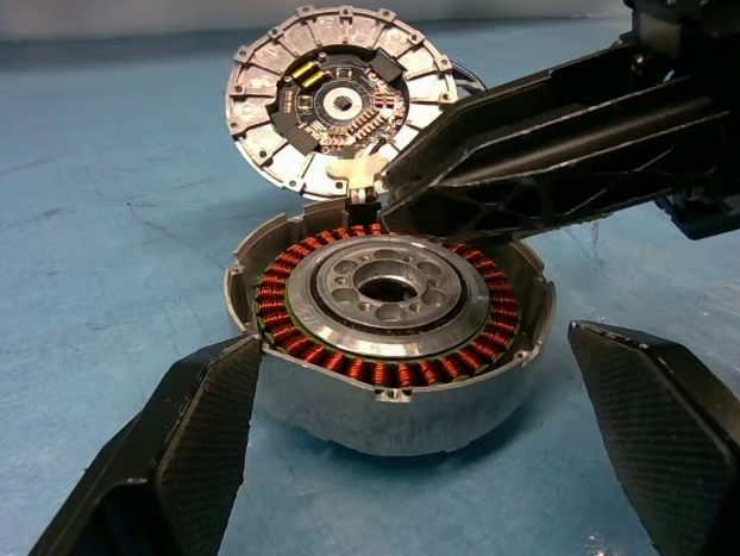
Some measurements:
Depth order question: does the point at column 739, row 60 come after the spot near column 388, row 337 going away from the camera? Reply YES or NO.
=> NO
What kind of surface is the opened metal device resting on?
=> A flat blue surface
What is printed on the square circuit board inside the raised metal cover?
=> The board is round, not square.
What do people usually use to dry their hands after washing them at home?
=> A towel
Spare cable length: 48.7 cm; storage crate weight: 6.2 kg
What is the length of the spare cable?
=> 48.7 cm
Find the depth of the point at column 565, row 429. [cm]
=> That's 14.0 cm.
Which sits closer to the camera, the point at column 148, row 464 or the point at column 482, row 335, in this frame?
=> The closer one is the point at column 148, row 464.
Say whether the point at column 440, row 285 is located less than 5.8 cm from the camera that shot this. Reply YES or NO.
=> NO
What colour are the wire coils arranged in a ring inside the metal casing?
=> Copper orange
